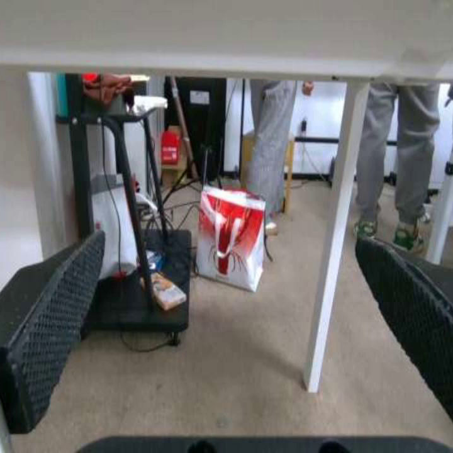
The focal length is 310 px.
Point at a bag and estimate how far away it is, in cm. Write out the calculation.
Pixel: (230, 255)
Opposite edges: (198, 236), (262, 241)
Apparent size = sqrt((262 - 198)**2 + (241 - 236)**2) = 64 px
Real size ~ 28.1 cm
Depth = focal length * real size / apparent size = 310 * 28.1 / 64 = 136.1 cm
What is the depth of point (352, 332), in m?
1.117
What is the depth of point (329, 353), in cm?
102.1
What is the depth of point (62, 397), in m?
0.852
